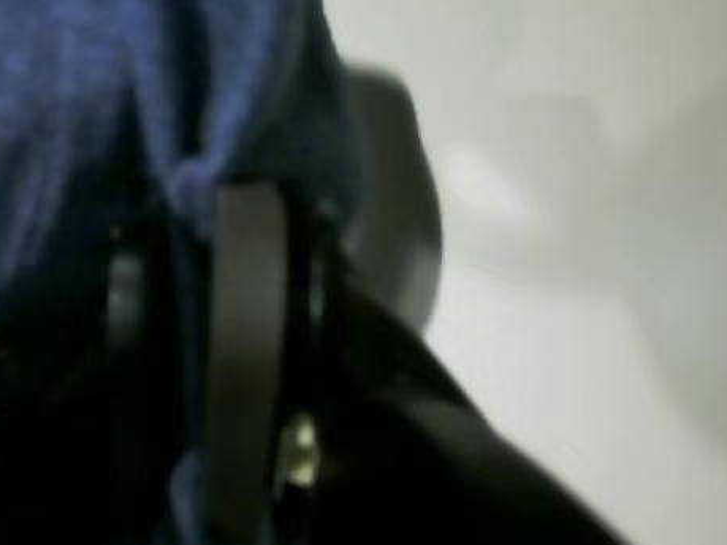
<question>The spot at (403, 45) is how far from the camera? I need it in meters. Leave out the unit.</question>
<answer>0.182</answer>
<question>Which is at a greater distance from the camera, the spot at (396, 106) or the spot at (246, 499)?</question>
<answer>spot at (396, 106)</answer>
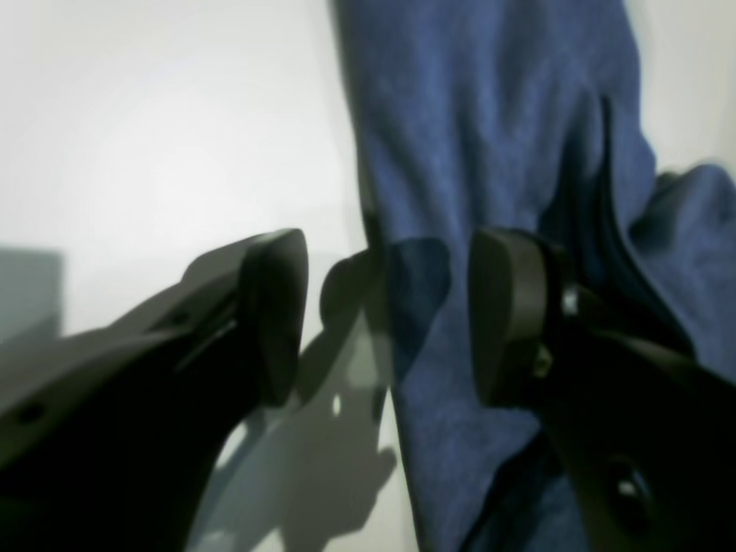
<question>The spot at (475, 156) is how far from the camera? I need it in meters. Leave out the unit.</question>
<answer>0.142</answer>
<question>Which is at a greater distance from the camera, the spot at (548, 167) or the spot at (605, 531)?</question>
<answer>spot at (548, 167)</answer>
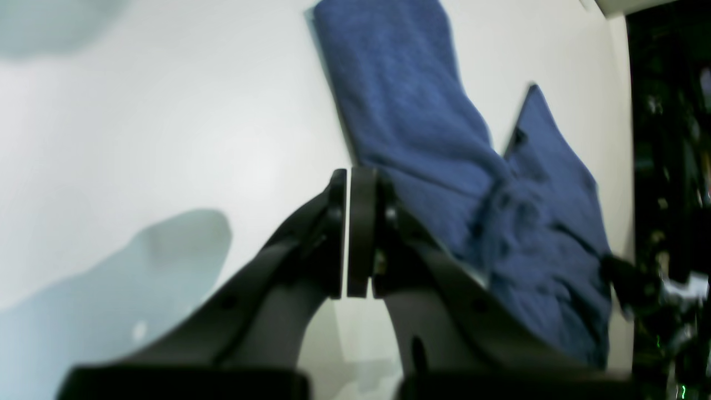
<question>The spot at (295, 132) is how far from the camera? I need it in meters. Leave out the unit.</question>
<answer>0.202</answer>
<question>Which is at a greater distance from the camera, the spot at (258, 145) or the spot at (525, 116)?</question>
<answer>spot at (525, 116)</answer>
